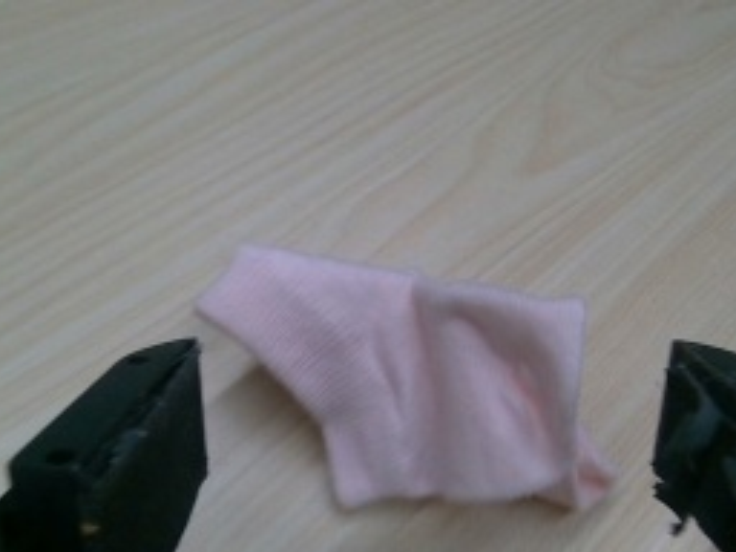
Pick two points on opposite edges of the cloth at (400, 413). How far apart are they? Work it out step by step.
Actual size ≈ 5.2 cm
Edge pixels: (387, 496), (424, 278)
Size in the image = √((424 - 387)² + (496 - 278)²) = 221 px
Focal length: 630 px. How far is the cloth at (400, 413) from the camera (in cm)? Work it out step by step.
Distance from the camera = focal length × actual size / size in the image = 630 × 5.2 / 221 = 14.8 cm
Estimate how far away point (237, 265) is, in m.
0.146
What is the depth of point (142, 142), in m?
0.211
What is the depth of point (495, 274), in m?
0.195
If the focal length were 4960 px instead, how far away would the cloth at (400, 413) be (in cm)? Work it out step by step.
Distance from the camera = focal length × actual size / size in the image = 4960 × 5.2 / 221 = 116.7 cm
